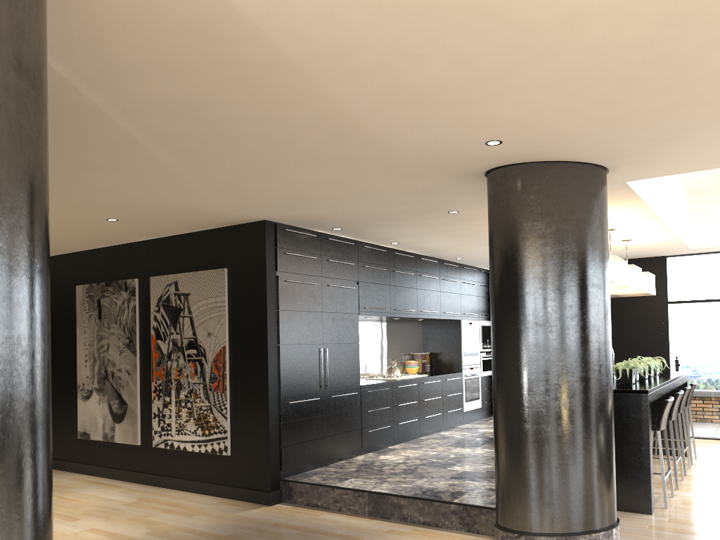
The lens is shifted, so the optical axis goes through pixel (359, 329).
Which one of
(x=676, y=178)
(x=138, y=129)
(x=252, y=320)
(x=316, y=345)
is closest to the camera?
(x=138, y=129)

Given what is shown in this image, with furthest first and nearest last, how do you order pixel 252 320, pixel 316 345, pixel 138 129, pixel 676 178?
1. pixel 676 178
2. pixel 316 345
3. pixel 252 320
4. pixel 138 129

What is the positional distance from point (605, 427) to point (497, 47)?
2780 millimetres

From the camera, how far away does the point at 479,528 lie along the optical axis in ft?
16.1

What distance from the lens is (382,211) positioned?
5.71 m

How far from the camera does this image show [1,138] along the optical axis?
1.31 meters

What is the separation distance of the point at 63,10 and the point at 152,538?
4000mm

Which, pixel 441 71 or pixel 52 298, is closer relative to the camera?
pixel 441 71

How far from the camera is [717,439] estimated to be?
355 inches

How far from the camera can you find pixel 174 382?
6.62m

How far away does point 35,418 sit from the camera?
139cm

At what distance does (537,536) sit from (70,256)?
6.42 meters

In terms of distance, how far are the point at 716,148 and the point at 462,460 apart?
3.98 metres

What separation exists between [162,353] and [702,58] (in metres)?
5.61

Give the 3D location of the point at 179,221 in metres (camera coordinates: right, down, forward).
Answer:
(-1.74, -1.04, 5.99)

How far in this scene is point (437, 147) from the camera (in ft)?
12.6

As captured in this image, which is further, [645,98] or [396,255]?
[396,255]

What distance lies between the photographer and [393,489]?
551cm

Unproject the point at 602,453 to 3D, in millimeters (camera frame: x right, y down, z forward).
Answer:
(1665, 855, 4267)

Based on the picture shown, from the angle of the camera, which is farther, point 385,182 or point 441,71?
point 385,182

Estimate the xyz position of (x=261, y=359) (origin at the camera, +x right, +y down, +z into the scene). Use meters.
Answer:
(-0.95, 0.29, 5.98)

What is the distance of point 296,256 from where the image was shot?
6310mm

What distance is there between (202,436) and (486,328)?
5.69 m
